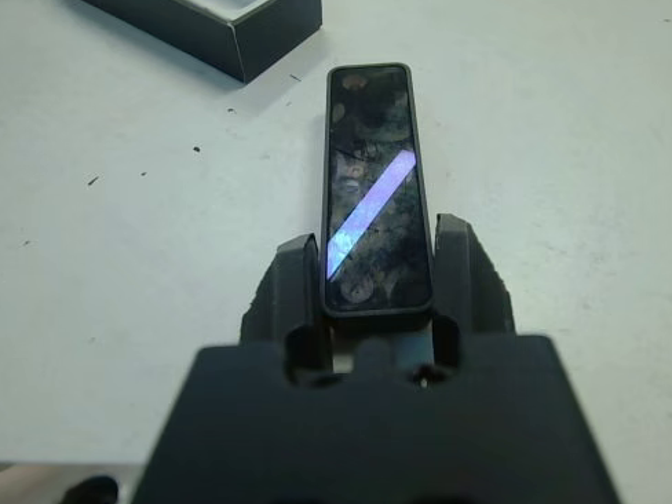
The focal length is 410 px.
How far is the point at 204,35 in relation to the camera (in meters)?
0.149

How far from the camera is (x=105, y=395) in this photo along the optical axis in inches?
3.91

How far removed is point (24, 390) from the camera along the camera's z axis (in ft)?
0.329

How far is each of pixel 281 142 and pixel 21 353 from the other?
89 millimetres

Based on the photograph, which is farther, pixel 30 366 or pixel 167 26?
pixel 167 26

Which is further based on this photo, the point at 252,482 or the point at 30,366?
the point at 30,366

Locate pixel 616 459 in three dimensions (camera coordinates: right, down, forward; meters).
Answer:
(0.065, 0.049, 0.088)

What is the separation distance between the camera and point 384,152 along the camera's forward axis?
0.116 meters

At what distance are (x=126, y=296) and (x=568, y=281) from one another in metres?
0.121

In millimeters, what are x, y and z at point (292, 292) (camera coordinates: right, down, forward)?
(-9, 9, 88)

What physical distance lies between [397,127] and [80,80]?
0.115 meters

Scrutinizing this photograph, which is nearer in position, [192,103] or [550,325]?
[550,325]

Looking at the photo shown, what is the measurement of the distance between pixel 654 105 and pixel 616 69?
2.3 cm

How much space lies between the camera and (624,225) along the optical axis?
0.121 metres

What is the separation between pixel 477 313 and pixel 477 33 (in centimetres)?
14.8

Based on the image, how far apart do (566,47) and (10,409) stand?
0.223m

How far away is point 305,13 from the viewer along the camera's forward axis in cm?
16.0

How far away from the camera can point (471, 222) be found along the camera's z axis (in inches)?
4.81

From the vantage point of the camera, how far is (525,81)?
156 mm

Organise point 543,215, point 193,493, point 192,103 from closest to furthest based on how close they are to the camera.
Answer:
point 193,493 < point 543,215 < point 192,103

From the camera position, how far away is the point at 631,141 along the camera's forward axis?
0.139 m

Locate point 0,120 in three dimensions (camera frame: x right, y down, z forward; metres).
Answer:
(-0.109, -0.043, 0.144)

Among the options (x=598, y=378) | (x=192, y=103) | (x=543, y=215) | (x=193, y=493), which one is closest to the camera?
(x=193, y=493)
